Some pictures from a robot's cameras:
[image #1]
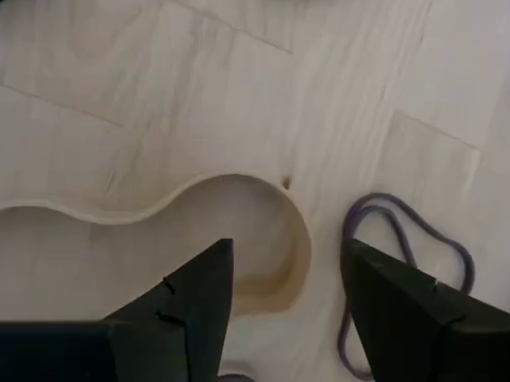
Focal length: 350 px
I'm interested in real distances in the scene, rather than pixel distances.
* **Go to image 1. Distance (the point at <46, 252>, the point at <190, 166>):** 5.3 cm
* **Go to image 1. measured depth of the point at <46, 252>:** 10.8 cm
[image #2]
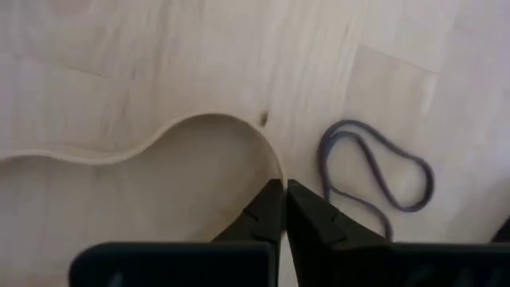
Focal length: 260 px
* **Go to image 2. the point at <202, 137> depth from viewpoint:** 10.4 cm
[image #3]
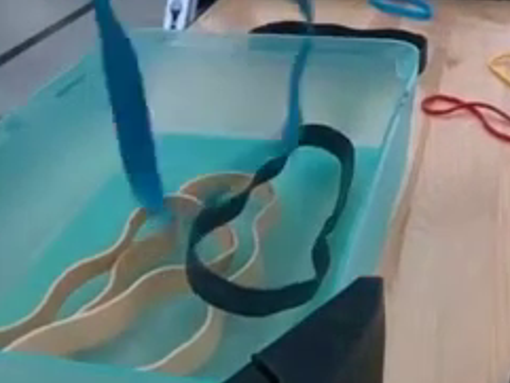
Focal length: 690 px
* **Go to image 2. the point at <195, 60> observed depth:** 9.9 cm
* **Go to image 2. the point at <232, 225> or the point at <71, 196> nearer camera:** the point at <232, 225>
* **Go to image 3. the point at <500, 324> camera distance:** 28.3 cm
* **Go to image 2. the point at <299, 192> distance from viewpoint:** 9.0 cm
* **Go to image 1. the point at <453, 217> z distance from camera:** 14.9 cm
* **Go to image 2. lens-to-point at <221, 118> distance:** 10.5 cm
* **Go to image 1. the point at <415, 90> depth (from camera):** 13.9 cm
